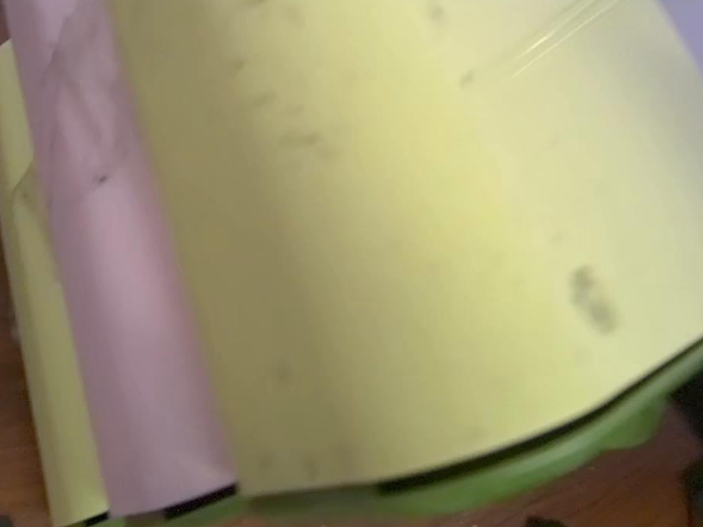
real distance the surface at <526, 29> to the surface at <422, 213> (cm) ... 5.4
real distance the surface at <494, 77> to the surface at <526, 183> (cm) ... 2.0
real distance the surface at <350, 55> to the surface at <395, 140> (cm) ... 1.7
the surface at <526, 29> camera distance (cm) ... 11.6
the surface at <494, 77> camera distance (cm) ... 10.0
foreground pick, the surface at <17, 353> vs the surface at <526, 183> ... surface at <526, 183>
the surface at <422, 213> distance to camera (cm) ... 8.8
